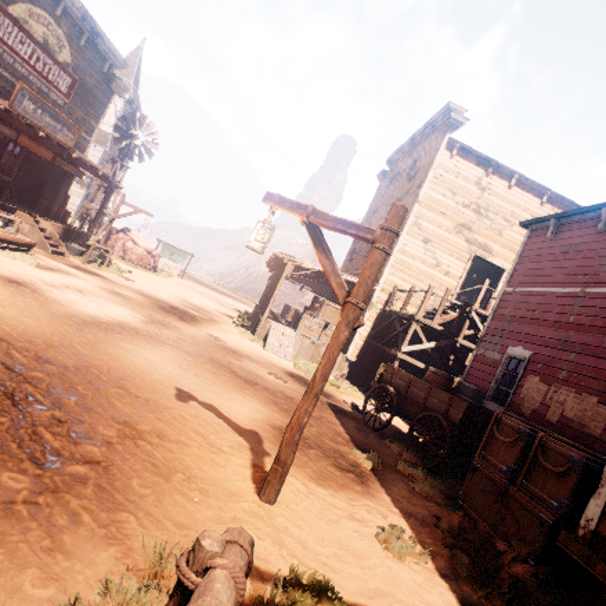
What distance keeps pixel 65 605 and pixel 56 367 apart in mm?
3848

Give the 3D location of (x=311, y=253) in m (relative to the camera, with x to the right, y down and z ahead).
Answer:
(1.46, -8.11, 72.78)

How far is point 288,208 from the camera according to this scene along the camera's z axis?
509cm

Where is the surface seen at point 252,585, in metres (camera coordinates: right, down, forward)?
(-0.37, 2.04, 3.23)

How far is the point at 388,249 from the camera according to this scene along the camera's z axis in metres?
4.58

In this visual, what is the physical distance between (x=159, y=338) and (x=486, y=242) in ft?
48.5

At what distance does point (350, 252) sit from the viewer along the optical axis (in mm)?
27852

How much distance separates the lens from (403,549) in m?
4.85

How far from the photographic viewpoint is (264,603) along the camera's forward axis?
2.97 meters

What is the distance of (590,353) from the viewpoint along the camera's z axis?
30.1 feet

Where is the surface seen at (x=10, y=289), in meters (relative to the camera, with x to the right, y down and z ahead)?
(-5.57, -0.25, 8.35)

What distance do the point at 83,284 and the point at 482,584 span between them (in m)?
11.8

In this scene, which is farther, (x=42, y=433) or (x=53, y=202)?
(x=53, y=202)

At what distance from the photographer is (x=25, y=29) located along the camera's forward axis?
1500 cm

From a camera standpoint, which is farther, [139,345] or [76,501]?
[139,345]

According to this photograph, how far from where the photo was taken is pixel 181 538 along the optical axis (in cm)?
338

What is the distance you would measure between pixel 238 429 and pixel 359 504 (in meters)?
1.95

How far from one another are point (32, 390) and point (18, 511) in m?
2.05

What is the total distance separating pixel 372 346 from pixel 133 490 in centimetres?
1568

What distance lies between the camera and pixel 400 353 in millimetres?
14845

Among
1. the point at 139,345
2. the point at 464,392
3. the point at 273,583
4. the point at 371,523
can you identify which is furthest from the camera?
the point at 464,392

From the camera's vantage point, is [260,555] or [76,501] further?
[260,555]

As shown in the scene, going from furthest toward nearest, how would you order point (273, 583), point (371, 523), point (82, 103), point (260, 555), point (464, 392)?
1. point (82, 103)
2. point (464, 392)
3. point (371, 523)
4. point (260, 555)
5. point (273, 583)
